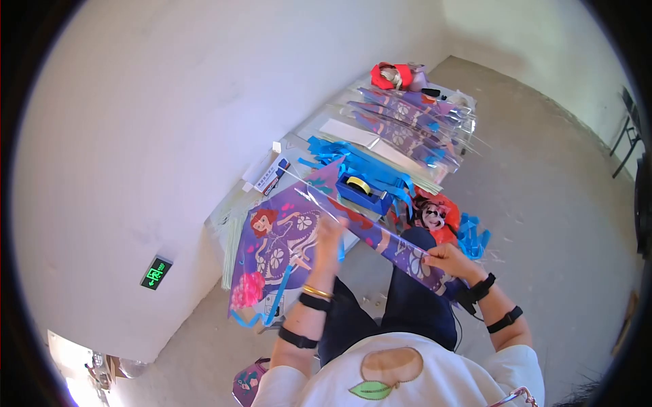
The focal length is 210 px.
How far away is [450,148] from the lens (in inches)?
30.25

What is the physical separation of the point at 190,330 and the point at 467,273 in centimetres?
229.1

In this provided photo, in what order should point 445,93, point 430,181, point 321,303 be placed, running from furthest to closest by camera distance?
point 445,93, point 430,181, point 321,303

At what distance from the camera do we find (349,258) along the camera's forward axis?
3.697 feet

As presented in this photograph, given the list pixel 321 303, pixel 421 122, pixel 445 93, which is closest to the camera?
pixel 321 303

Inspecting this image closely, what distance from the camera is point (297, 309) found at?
386mm

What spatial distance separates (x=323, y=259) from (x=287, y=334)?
180mm

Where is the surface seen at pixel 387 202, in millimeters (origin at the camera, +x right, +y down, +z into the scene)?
(190, -11, 720)

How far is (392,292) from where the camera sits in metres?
0.605

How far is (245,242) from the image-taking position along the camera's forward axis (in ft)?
3.081

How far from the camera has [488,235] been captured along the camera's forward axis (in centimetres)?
98.5

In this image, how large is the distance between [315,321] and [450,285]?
0.325m

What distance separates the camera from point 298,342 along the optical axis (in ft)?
1.145

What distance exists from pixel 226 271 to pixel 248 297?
208mm

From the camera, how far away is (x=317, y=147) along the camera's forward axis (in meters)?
1.059

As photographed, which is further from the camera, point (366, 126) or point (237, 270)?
point (366, 126)

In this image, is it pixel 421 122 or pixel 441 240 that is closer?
pixel 421 122

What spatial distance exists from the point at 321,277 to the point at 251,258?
22.93 inches

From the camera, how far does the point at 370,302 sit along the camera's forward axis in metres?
1.074

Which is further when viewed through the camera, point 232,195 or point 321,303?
point 232,195

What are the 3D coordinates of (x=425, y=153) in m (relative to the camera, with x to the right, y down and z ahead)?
(0.379, -0.216, 0.783)

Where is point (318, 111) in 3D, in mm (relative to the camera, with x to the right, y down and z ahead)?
(-96, -610, 1247)

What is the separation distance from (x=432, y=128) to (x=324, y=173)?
0.535m
